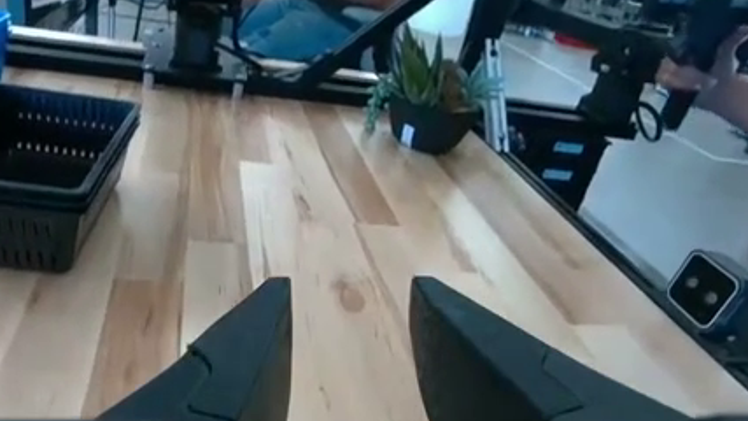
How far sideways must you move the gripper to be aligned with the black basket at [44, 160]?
From here, 22.9 cm left.
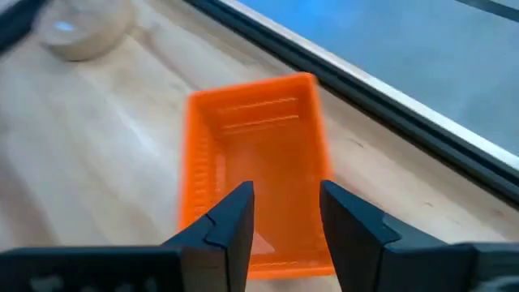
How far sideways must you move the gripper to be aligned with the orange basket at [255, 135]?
From here, 2.1 cm left.
